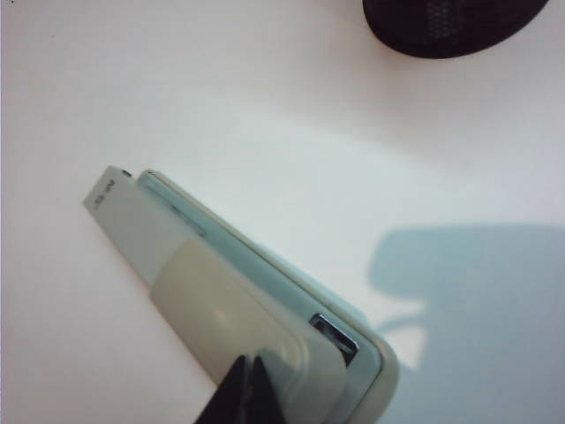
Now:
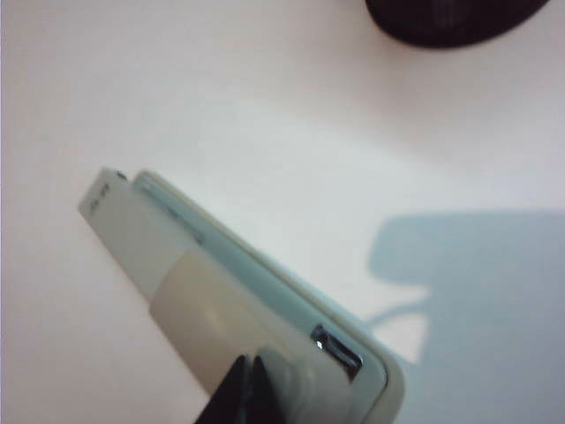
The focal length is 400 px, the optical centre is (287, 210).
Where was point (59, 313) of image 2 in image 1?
[59, 305]
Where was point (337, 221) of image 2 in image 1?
[336, 216]
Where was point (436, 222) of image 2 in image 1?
[429, 217]
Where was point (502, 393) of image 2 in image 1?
[491, 379]
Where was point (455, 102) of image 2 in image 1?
[448, 106]
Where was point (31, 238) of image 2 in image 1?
[33, 232]
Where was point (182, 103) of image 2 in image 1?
[188, 105]
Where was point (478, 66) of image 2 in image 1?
[470, 74]
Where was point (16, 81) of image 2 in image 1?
[24, 82]
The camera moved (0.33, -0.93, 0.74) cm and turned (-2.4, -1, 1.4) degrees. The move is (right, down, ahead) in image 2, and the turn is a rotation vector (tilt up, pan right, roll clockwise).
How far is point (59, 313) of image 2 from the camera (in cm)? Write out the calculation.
In image 1: (59, 305)
Lens distortion: small
Without the rotation = (59, 305) rotated by (2.4, 1, -1.4) degrees = (72, 292)
Disparity in y = 292 - 313 = -21 px
Pixels from centre = 292 - 210 = 82 px
Depth = (focal length * move down - pixels from centre * move ahead) / disparity = (400 * (-0.93) - 82 * 0.74) / (-21) = (-372 - 60.68) / (-21) = -432.68 / (-21) = 20.6 cm
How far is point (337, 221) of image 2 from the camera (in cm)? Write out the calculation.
In image 1: (336, 216)
Lens distortion: small
Without the rotation = (336, 216) rotated by (2.4, 1, -1.4) degrees = (343, 198)
Disparity in y = 198 - 221 = -23 px
Pixels from centre = 198 - 210 = -12 px
Depth = (focal length * move down - pixels from centre * move ahead) / disparity = (400 * (-0.93) - (-12) * 0.74) / (-23) = (-372 - (-8.88)) / (-23) = -363.12 / (-23) = 15.8 cm
